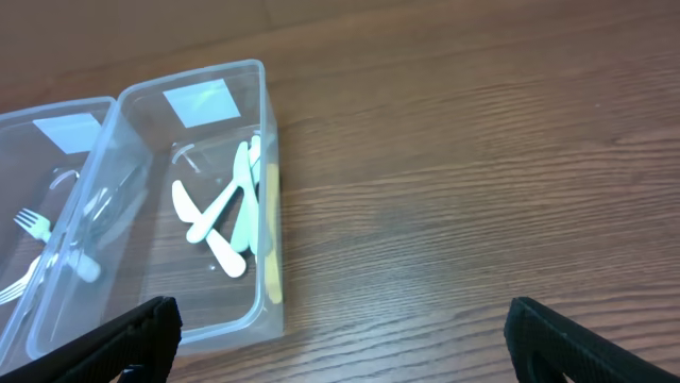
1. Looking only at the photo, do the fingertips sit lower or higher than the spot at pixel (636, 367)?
Higher.
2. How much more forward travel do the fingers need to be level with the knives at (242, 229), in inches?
Approximately 10.4 in.
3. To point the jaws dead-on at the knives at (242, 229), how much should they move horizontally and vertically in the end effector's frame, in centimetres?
10.8 cm to the left, then 13.1 cm down.
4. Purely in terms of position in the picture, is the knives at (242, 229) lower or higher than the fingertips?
Higher.
